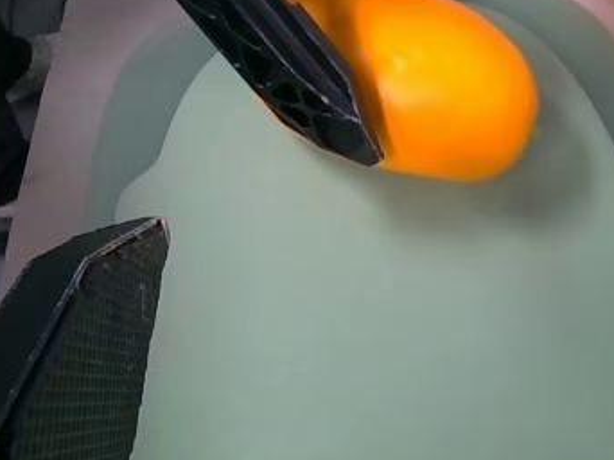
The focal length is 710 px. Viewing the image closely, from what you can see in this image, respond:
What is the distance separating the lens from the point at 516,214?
23.9 centimetres

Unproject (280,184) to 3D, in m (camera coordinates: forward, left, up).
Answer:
(0.255, 0.009, 0.017)

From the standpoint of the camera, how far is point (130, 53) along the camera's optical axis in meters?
0.303

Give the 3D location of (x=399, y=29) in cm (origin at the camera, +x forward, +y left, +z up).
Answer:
(21.5, -2.9, 6.2)

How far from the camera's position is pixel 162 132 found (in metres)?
0.274

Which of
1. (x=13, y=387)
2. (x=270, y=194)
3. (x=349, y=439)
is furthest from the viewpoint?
(x=270, y=194)

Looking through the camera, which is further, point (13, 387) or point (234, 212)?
point (234, 212)

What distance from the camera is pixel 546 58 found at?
26.9cm

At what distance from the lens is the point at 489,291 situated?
22.7cm

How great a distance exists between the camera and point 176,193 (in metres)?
0.259

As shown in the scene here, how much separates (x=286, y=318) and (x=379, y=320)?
1.18 inches

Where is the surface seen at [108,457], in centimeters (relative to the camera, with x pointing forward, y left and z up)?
(8.0, 2.2, -2.5)

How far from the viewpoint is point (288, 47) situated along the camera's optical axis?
0.198m

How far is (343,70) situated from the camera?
0.200 m

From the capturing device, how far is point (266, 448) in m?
0.212

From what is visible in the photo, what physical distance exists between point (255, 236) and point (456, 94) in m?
0.084

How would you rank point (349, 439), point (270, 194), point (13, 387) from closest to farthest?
point (13, 387), point (349, 439), point (270, 194)

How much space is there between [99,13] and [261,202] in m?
0.135

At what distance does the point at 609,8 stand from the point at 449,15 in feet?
0.350

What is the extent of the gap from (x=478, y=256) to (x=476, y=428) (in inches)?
2.21

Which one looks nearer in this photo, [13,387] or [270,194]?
[13,387]

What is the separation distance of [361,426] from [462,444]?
30mm
